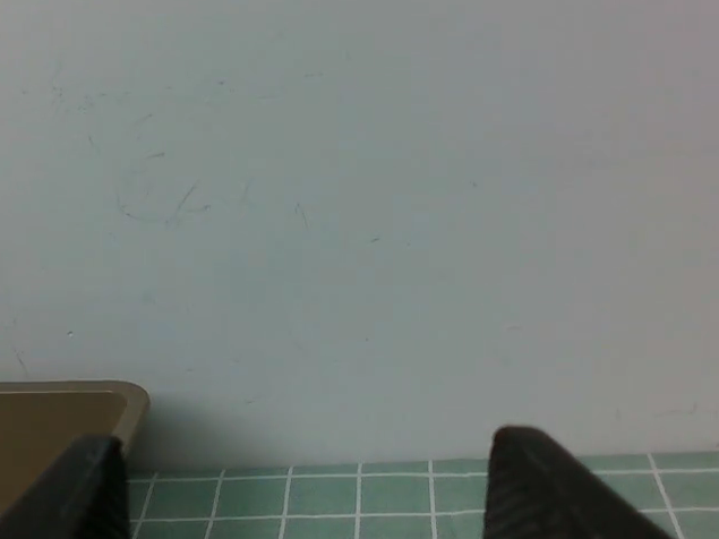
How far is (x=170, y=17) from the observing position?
59.7cm

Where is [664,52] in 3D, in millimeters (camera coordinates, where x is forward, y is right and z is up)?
(601, 173, 124)

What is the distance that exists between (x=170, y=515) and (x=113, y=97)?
0.28 meters

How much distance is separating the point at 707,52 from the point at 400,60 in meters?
0.17

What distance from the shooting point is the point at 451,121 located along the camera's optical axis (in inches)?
24.43

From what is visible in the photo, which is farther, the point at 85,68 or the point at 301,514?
the point at 301,514

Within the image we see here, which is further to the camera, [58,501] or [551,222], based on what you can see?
[551,222]

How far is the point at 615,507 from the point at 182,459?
2.153 feet

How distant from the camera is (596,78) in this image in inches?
23.95

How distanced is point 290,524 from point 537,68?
322 mm

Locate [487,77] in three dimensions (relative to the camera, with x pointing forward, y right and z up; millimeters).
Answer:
(609, 75, 113)

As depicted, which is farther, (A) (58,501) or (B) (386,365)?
(B) (386,365)

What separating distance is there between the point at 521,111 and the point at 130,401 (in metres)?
0.30

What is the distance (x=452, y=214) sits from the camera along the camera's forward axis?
25.42 inches

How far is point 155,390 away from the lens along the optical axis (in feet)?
2.31

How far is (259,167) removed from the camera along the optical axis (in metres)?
0.64

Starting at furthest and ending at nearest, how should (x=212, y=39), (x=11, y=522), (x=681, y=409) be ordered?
(x=681, y=409) > (x=212, y=39) > (x=11, y=522)

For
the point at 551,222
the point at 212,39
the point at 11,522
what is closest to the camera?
the point at 11,522

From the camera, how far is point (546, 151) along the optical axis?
62.7cm

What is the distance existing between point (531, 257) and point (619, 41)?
14.1cm

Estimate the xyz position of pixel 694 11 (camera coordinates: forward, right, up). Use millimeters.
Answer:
(592, 187, 145)

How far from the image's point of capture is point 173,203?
64.7cm

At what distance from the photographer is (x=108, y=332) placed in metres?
0.69
